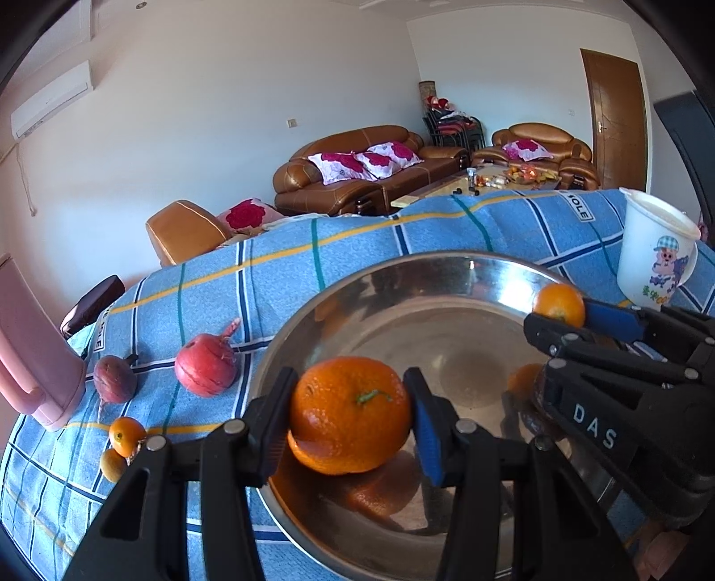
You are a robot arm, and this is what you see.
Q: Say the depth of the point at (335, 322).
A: 20.9 centimetres
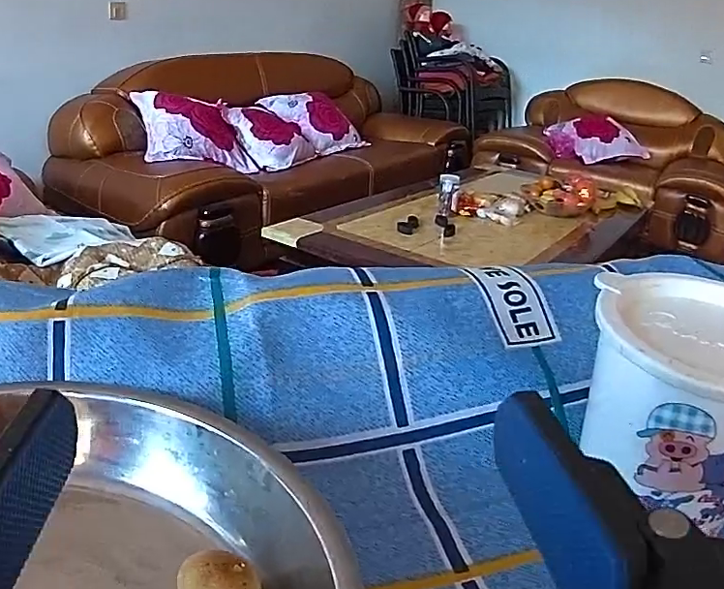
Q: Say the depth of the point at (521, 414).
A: 11.0 centimetres
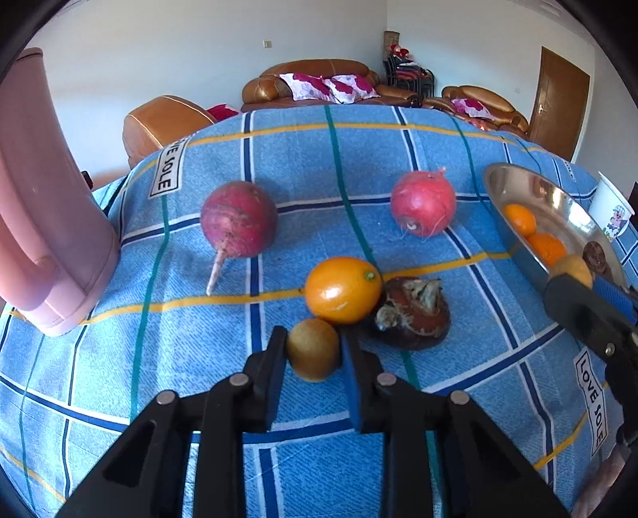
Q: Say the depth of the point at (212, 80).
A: 159.6 centimetres
